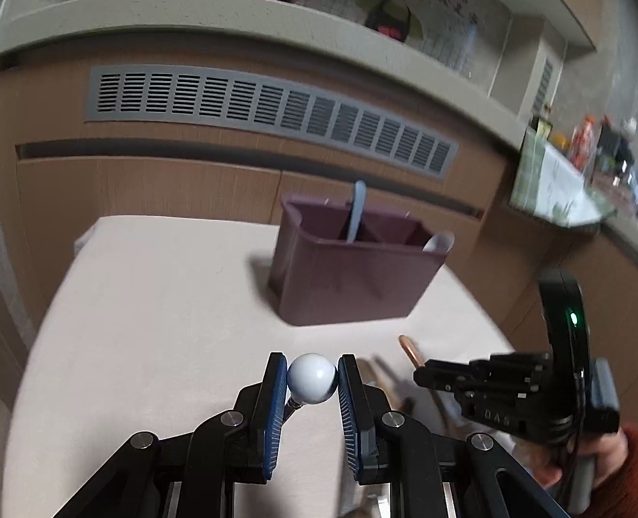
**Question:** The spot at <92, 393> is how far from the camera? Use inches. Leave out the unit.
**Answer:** 6.5

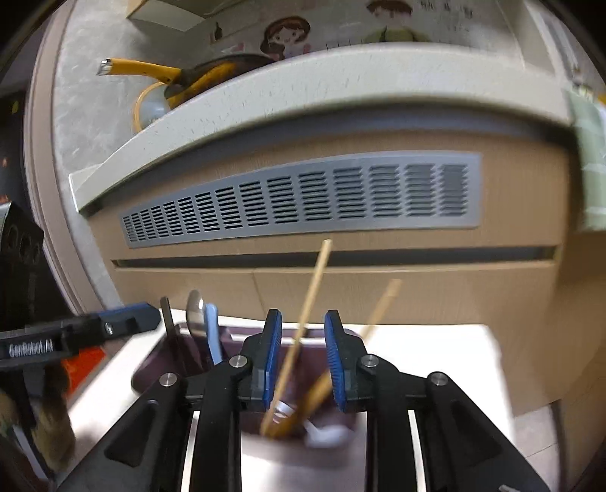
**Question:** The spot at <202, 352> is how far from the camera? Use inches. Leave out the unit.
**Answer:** 7.7

